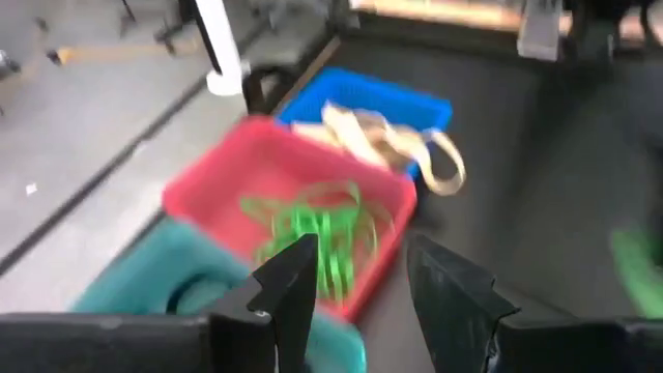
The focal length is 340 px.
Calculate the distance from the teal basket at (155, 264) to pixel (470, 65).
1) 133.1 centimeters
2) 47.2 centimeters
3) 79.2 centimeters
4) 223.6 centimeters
2)
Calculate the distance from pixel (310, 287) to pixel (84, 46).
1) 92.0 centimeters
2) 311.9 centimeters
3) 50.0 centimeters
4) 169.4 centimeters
2)
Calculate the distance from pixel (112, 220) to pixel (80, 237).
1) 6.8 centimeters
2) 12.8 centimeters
2)
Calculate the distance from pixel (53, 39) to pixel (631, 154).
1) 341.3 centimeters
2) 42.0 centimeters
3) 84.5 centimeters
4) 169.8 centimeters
1)
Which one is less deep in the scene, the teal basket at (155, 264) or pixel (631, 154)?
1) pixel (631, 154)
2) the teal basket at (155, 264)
2)
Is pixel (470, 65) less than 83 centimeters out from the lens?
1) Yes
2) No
1)
